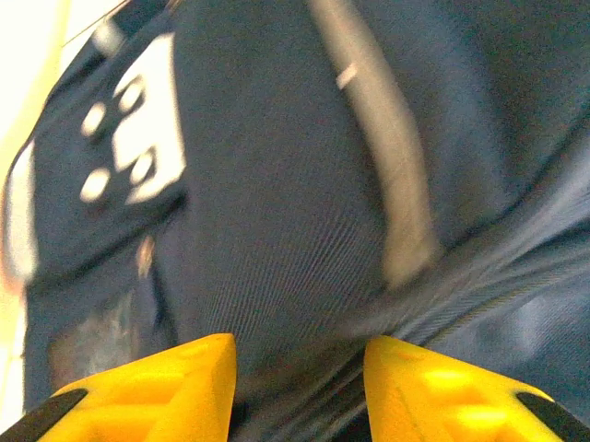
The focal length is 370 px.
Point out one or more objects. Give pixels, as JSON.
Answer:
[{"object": "navy fabric", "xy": [277, 184]}]

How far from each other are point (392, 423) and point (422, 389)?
1.1 cm

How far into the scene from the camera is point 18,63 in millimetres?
460

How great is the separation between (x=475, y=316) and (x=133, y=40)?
0.261 metres

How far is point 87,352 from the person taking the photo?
0.712ft

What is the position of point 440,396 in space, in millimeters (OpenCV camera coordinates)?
(28, 33, 69)

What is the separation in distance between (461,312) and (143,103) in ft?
0.716

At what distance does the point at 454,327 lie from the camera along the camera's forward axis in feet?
0.324

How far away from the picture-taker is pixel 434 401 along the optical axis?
0.206 ft

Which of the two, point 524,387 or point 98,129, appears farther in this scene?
point 98,129

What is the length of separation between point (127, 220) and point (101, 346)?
7.5 centimetres

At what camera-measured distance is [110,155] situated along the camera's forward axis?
0.235 meters

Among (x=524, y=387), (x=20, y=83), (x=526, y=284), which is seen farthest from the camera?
(x=20, y=83)

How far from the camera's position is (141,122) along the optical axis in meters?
0.228

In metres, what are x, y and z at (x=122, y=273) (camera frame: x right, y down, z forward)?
(-0.101, 0.029, 0.214)

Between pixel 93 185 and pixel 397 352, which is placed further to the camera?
pixel 93 185

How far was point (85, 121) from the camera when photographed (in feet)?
0.833

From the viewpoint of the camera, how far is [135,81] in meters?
0.241
